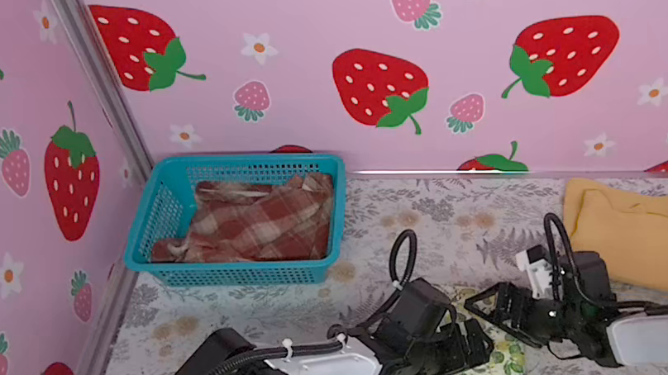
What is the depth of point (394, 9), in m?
1.004
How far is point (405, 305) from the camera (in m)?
0.750
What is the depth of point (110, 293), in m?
1.113
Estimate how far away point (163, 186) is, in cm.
112.2
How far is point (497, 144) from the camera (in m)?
1.218
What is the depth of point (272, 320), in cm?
102.8
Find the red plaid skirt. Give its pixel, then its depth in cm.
(283, 220), 110.7 cm
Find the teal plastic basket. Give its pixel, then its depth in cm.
(169, 196), 113.4 cm
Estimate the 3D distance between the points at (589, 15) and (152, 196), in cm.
82.1
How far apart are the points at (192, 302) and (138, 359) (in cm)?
12.7
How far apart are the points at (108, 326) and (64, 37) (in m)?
0.491
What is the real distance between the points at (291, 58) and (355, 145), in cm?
21.7
